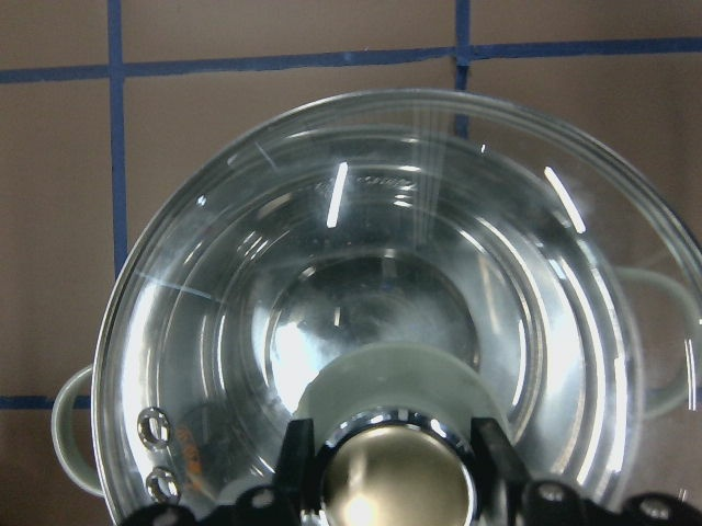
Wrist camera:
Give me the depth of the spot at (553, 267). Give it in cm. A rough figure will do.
Around 24 cm
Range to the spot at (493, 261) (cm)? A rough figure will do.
Around 26 cm
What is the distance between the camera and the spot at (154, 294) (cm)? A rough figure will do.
Around 22 cm
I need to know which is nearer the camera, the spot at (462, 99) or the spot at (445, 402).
The spot at (445, 402)
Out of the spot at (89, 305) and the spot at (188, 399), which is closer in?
The spot at (188, 399)
